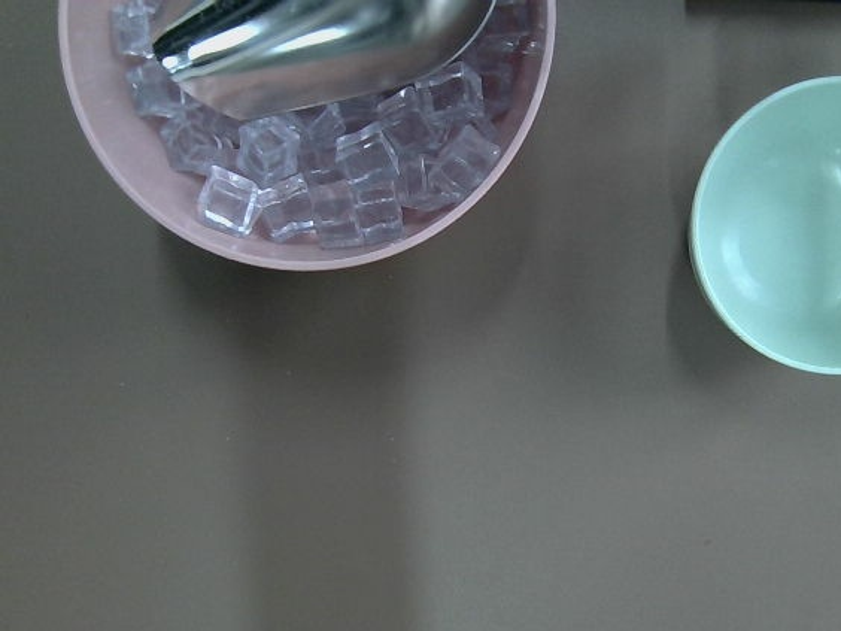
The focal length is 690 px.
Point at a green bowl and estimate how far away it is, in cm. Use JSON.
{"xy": [823, 223], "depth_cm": 35.4}
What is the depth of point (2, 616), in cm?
37.7
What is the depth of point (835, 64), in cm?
36.3
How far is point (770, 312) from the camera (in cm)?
35.3
